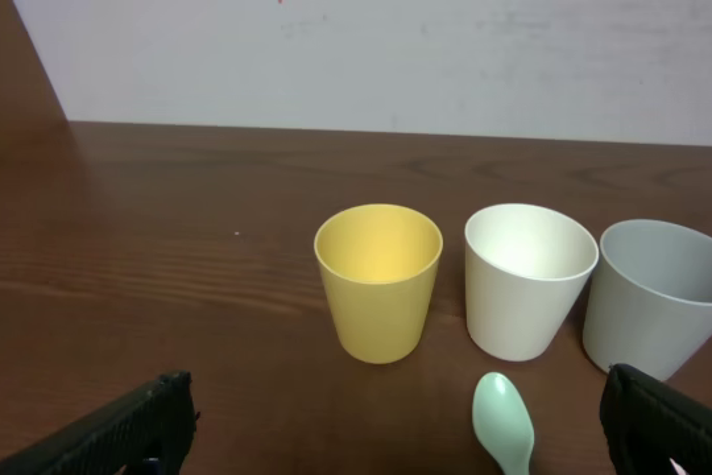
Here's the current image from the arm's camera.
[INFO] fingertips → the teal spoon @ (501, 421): 172 mm
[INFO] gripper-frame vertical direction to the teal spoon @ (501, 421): down
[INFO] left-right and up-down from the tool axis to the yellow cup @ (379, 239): left: 7 mm / down: 57 mm
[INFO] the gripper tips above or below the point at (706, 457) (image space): above
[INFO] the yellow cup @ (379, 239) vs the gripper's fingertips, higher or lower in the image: higher
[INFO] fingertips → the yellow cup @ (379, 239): 200 mm
